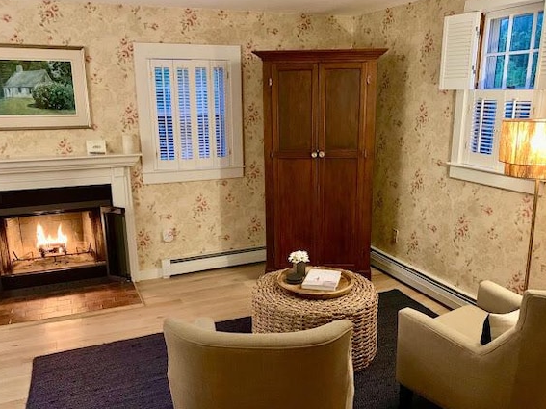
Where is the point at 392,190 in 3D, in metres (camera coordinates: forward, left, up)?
(4.21, -1.08, 0.13)

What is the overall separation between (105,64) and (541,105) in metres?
3.13

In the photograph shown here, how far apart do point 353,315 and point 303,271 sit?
0.46 metres

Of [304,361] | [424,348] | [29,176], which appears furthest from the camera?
[29,176]

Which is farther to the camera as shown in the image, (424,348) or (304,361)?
(424,348)

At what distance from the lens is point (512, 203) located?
3.02 metres

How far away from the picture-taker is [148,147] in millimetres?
3960

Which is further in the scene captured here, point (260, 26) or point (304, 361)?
point (260, 26)

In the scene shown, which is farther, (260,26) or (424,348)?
(260,26)

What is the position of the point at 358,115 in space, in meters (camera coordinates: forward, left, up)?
(3.72, -0.69, 0.72)

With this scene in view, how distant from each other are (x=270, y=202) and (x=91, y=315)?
166 centimetres

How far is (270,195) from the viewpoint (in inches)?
154

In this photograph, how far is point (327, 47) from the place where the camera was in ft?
14.6

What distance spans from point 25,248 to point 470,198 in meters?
3.60

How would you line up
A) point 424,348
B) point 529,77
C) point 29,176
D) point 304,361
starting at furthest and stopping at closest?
point 29,176 > point 529,77 > point 424,348 > point 304,361

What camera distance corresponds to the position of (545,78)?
261 cm

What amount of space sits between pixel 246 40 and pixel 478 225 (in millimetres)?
2477

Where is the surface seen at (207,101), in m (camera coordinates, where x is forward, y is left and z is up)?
(4.07, 0.58, 0.91)

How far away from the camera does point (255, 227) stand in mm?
4527

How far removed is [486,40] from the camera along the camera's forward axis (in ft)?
10.3

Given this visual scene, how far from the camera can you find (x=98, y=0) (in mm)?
3531

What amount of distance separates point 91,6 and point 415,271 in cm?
337

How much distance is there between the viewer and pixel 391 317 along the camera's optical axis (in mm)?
3377
